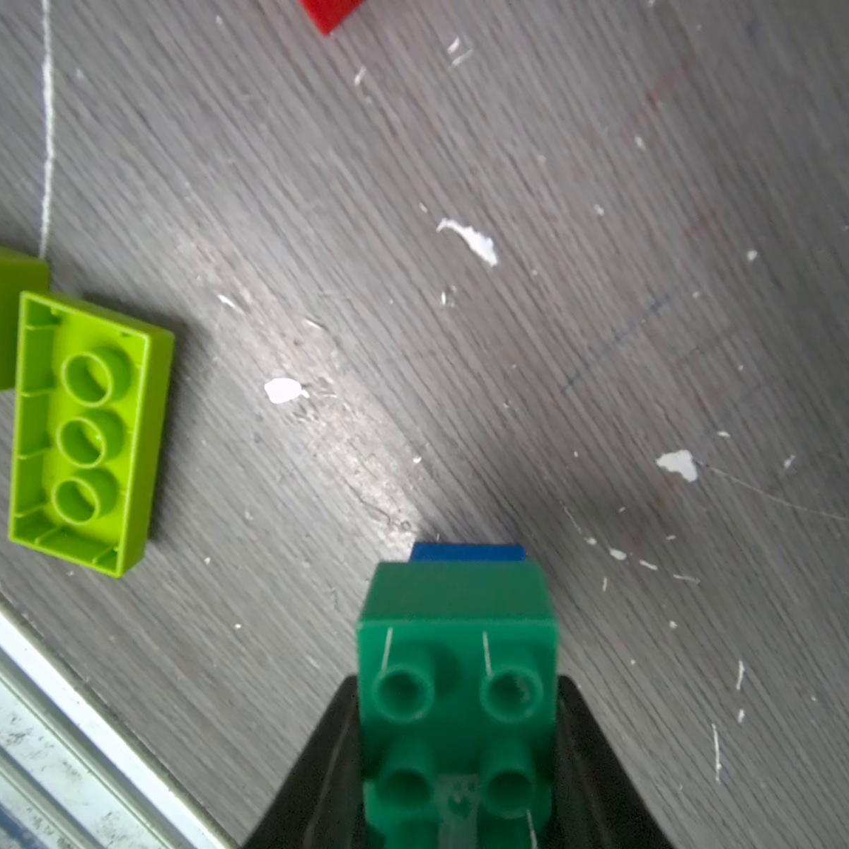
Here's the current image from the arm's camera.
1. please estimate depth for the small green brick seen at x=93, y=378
4.8in.
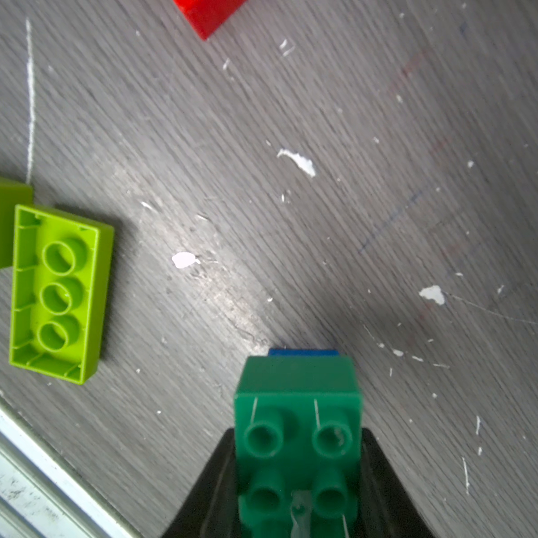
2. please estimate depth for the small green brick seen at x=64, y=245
4.5in.
